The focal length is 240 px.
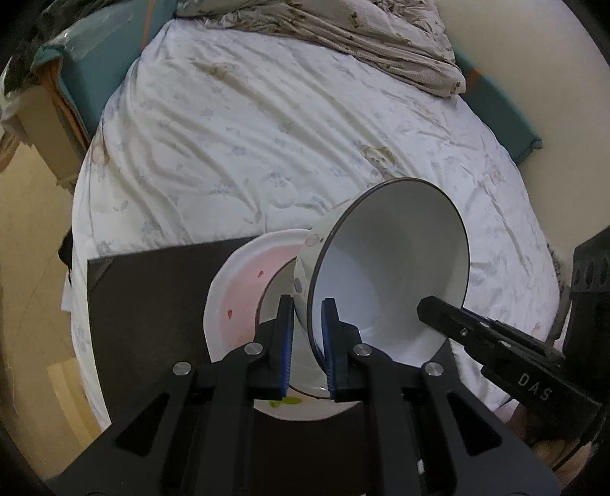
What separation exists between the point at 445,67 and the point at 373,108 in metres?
0.577

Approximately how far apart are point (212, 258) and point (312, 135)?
27.1 centimetres

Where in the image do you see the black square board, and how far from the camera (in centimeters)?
[144,305], 21.3 centimeters

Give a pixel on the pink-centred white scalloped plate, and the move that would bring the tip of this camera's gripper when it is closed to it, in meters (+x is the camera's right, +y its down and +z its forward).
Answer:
(244, 290), offset (-0.063, 0.012, 0.100)

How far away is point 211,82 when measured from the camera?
36.9 centimetres

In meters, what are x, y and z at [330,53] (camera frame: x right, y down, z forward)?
(0.079, -0.643, 0.593)

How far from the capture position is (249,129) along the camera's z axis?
13.96 inches

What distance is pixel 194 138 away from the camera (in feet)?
1.032

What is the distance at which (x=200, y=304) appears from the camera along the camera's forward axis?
235 mm

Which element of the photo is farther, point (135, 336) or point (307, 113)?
point (307, 113)

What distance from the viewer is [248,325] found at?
0.221 m

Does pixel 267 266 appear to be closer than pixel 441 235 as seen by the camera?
No

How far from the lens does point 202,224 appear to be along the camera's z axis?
0.898 feet

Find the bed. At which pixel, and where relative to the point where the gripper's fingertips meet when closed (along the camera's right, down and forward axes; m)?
(306,132), offset (0.000, -0.233, 0.253)

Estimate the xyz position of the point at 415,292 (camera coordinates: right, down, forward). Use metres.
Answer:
(0.077, 0.033, 0.151)

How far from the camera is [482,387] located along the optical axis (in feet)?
0.924

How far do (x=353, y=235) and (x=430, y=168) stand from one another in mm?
423

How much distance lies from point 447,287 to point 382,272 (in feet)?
0.159

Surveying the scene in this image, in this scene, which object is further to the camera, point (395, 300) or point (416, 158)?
point (416, 158)

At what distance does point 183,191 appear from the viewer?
0.281m
